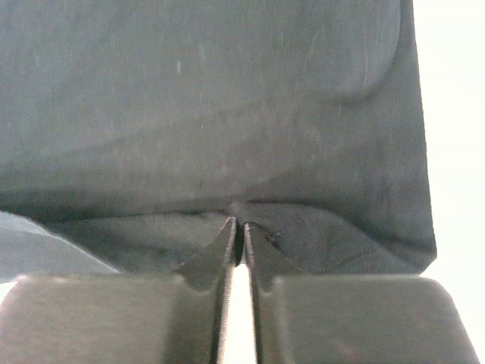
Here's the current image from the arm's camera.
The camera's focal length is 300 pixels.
(1) What is the range offset of the spot at pixel (x=199, y=218) behind the cloth seen at (x=227, y=115)? Measure in mm. Use a full sentence.
Solution: The spot at pixel (x=199, y=218) is farther from the camera than the cloth seen at (x=227, y=115) by 39 millimetres.
(2) How far away from the viewer does the spot at pixel (x=212, y=165) sit? Measure in mm. Use a full sentence.
Solution: From the viewpoint of this photo, the spot at pixel (x=212, y=165) is 188 millimetres away.
(3) Checking: how far is the spot at pixel (x=459, y=316) from my camera right now? Measure in mm. Tell me briefly.
Solution: The spot at pixel (x=459, y=316) sits 31 millimetres from the camera.
(4) From the viewpoint of this shot, is the spot at pixel (x=110, y=82) under 80 millimetres away? (Y/N)
Solution: N
(5) Is the spot at pixel (x=329, y=127) or is the spot at pixel (x=27, y=258) the farther one from the camera? Use a full sentence.
Solution: Of the spot at pixel (x=329, y=127) and the spot at pixel (x=27, y=258), the one with the larger depth is the spot at pixel (x=27, y=258).
(6) camera to the spot at pixel (x=205, y=22) distance pls
Measure in mm. Use a full sentence.
Solution: The camera is separated from the spot at pixel (x=205, y=22) by 149 millimetres.
(7) Tell me the distance between the cloth seen at (x=227, y=115) and the spot at pixel (x=27, y=258). Measure in mm. Use a full sentence.
Solution: The cloth seen at (x=227, y=115) and the spot at pixel (x=27, y=258) sit about 212 millimetres from each other.
(8) Any idea how far the spot at pixel (x=199, y=218) is from the spot at pixel (x=459, y=316)? Measure in mm. Use a full sentence.
Solution: The spot at pixel (x=199, y=218) and the spot at pixel (x=459, y=316) sit about 184 millimetres from each other.
